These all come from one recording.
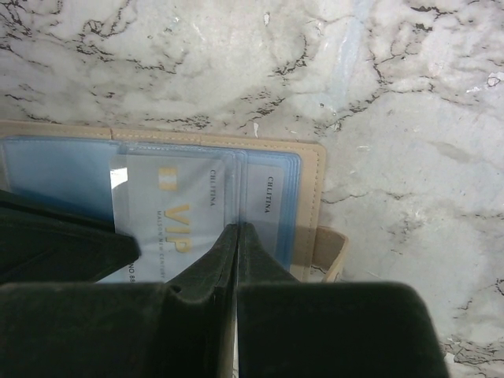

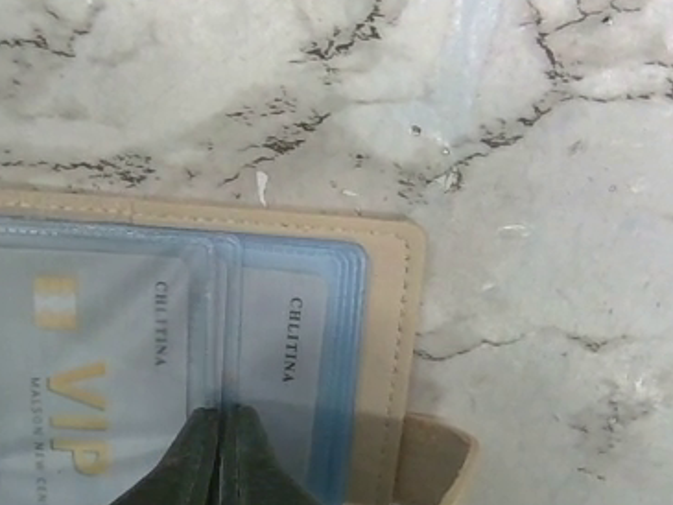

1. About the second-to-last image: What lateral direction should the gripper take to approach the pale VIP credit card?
left
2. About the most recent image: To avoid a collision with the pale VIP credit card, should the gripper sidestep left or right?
right
